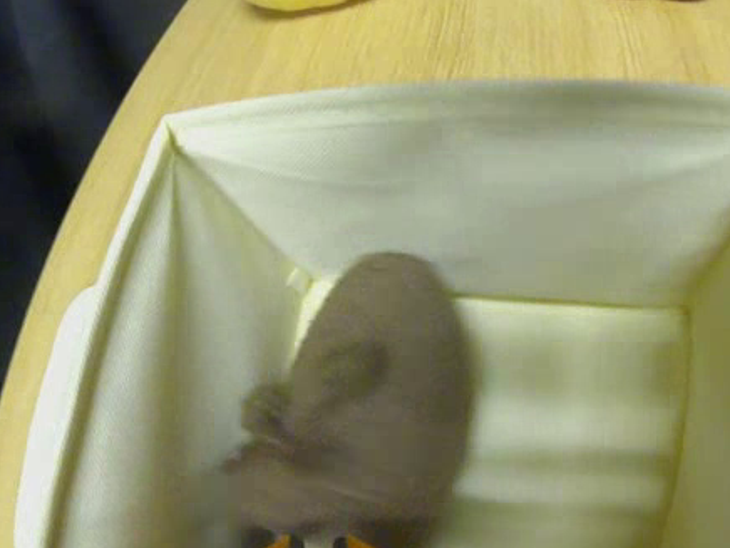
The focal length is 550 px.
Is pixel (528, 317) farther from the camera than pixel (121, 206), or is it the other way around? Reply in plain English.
Farther: pixel (121, 206)
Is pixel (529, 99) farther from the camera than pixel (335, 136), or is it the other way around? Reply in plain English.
Farther: pixel (335, 136)
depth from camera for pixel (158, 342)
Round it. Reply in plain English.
The camera is 18 centimetres from pixel (158, 342).
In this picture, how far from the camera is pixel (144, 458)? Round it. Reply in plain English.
Estimated at 17 centimetres.
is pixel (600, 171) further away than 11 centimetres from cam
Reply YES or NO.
YES.
